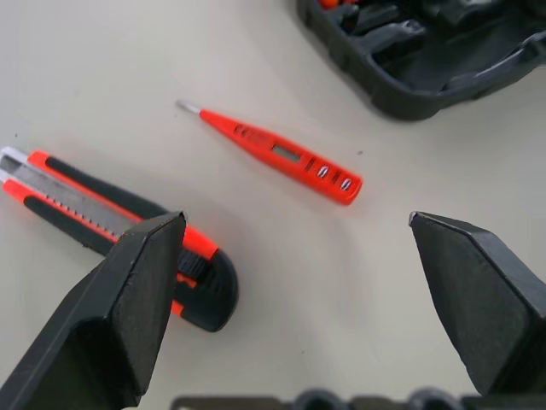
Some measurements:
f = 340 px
the slim orange tester screwdriver real width (inches): 0.7
the slim orange tester screwdriver camera depth (inches): 7.3
